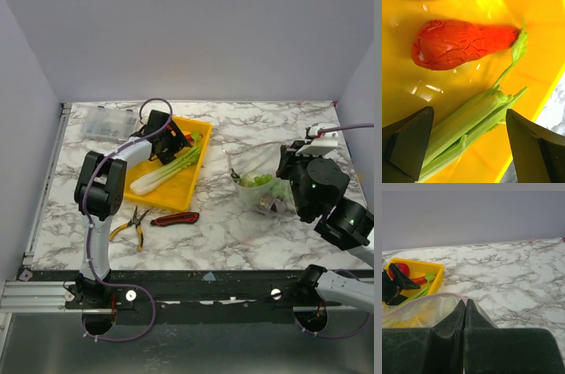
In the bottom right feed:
the point at (486, 235) distance from lens ... 701 mm
the point at (540, 288) distance from lens ... 553 mm
the point at (385, 259) distance from viewpoint ... 725 mm
the point at (439, 230) range from camera ... 677 mm
depth difference (the point at (428, 244) farther than the point at (531, 322)) ... 264 mm
lens-to-point at (540, 222) distance ... 647 mm
straight-line distance the point at (540, 288) to the point at (531, 322) ... 145 mm
